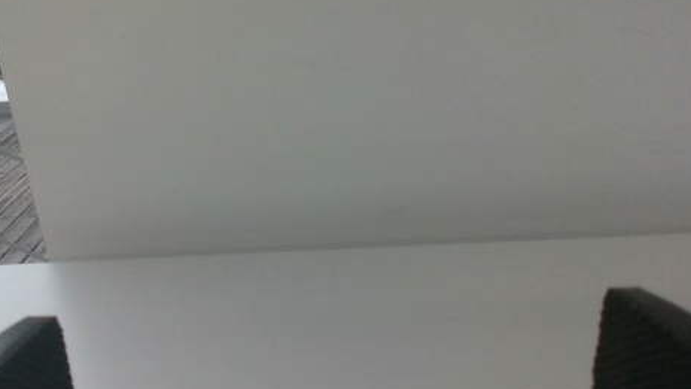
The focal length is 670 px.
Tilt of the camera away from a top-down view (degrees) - 67 degrees
